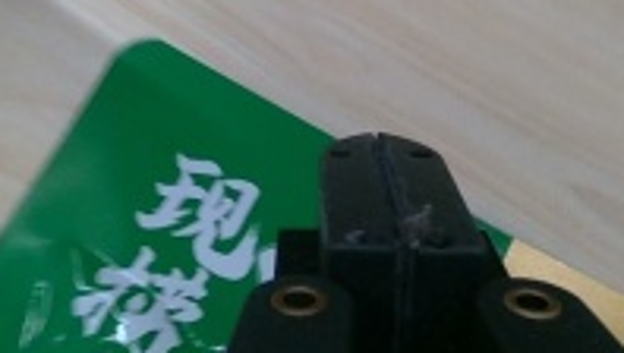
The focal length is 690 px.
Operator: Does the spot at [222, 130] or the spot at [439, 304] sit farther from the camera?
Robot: the spot at [222, 130]
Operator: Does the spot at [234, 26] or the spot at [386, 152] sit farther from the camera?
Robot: the spot at [234, 26]
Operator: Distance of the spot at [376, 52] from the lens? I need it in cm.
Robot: 19.9cm
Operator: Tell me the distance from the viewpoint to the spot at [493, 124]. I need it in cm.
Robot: 19.2cm
